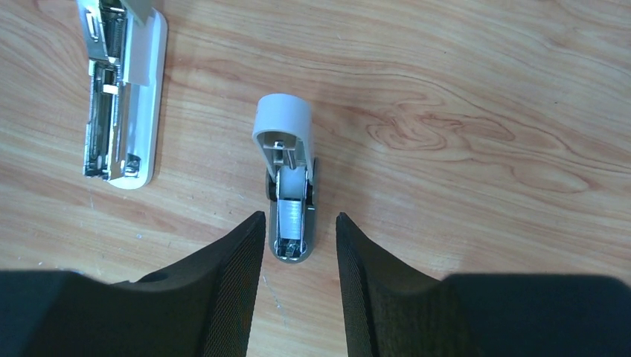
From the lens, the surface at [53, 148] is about 202 mm away.
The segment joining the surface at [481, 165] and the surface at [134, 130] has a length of 199 mm.
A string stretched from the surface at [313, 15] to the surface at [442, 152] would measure 106 mm.
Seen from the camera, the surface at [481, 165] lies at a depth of 184 mm.
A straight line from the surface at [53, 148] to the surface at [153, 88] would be 84 mm long.
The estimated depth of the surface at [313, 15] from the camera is 177 mm.
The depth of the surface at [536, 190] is 184 mm.
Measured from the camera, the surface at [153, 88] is 182 mm away.
